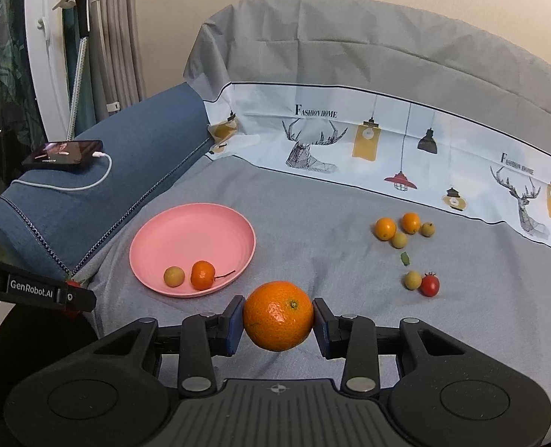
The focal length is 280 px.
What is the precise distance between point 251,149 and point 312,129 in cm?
16.3

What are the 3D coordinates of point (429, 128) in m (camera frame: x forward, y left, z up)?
(0.623, -0.401, 0.255)

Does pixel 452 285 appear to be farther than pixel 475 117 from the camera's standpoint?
No

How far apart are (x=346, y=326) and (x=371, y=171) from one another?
59.2cm

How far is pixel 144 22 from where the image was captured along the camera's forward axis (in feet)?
2.649

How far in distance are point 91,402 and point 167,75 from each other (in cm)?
117.8

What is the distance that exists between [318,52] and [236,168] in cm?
36.6

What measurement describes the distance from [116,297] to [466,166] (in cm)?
82.4

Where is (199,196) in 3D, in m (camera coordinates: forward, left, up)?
(0.529, 0.148, 0.053)

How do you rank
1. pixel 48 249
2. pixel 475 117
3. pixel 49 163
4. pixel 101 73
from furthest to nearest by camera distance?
1. pixel 101 73
2. pixel 475 117
3. pixel 49 163
4. pixel 48 249

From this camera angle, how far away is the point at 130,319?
1.063 feet

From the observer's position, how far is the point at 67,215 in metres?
0.318

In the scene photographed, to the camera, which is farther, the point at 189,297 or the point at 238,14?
the point at 238,14

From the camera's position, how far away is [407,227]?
46.6 cm

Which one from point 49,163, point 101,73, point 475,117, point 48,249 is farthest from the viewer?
point 101,73

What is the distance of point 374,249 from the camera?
44.1 cm

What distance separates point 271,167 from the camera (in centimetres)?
63.6

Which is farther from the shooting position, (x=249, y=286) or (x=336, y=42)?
(x=336, y=42)

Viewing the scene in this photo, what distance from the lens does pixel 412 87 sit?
22.91 inches

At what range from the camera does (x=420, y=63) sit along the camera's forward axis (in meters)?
0.549

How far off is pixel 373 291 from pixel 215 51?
0.695 meters

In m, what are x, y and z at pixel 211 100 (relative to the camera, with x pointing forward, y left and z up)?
(0.669, 0.168, 0.324)

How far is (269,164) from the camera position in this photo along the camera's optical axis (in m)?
0.645
